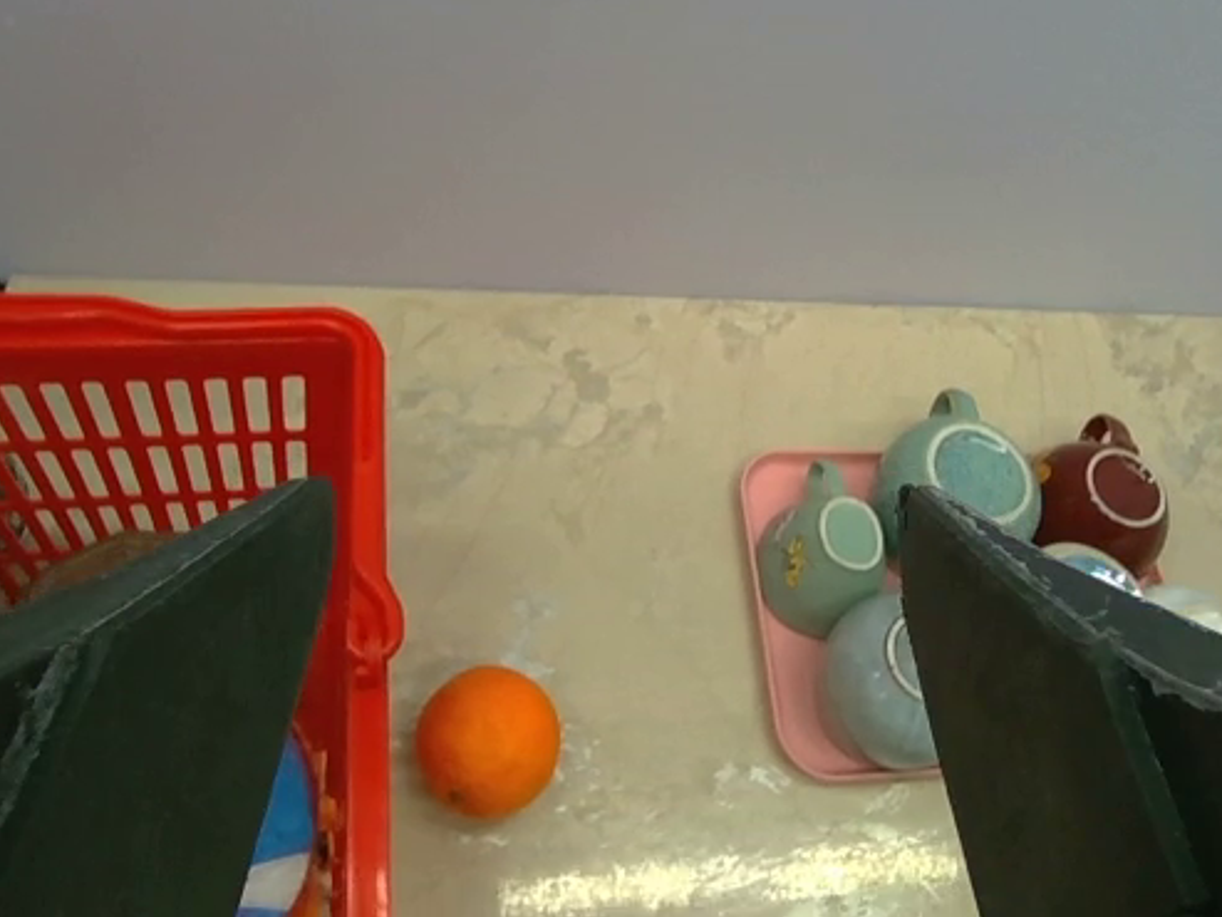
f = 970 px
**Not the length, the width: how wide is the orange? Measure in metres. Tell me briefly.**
I'd say 0.072 m.

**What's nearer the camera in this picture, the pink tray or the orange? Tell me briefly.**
Pretty sure it's the orange.

